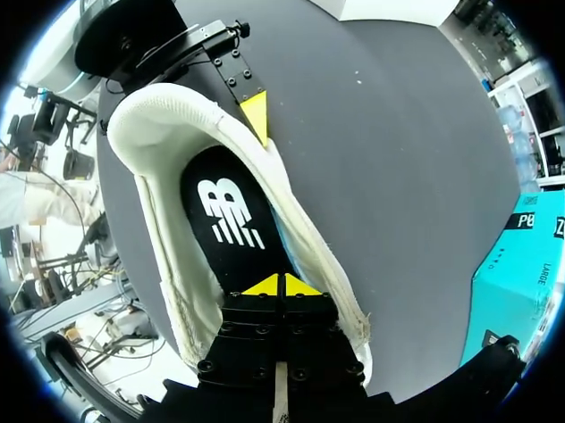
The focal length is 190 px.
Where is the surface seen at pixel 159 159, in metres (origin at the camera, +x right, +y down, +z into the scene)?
(-0.062, -0.026, 0.079)

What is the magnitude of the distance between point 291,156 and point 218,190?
7.0cm

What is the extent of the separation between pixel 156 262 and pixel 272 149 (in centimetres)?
16.8

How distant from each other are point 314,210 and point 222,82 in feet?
0.537

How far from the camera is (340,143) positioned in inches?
6.19

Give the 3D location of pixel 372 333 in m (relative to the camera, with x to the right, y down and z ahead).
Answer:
(0.098, 0.134, 0.159)

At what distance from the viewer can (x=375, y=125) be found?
15.5 centimetres

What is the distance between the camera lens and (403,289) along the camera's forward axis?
0.515ft

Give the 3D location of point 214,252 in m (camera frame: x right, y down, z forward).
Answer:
(-0.049, 0.029, 0.128)

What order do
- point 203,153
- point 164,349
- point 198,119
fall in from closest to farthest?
1. point 198,119
2. point 203,153
3. point 164,349

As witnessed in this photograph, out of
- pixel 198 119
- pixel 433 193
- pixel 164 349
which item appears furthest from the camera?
pixel 164 349

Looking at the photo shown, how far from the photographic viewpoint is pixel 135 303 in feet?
2.052

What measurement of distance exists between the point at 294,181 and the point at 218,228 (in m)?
0.074

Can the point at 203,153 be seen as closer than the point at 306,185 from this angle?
Yes

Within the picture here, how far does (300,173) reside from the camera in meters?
0.159

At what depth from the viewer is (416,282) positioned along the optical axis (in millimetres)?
157

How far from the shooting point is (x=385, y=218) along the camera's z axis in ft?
0.516

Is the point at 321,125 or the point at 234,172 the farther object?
the point at 321,125

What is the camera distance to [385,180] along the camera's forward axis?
0.156 m

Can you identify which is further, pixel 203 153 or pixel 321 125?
pixel 321 125

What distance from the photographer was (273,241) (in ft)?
0.411

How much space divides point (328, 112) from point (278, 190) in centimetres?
12.5

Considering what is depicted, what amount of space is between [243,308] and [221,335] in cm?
1.7
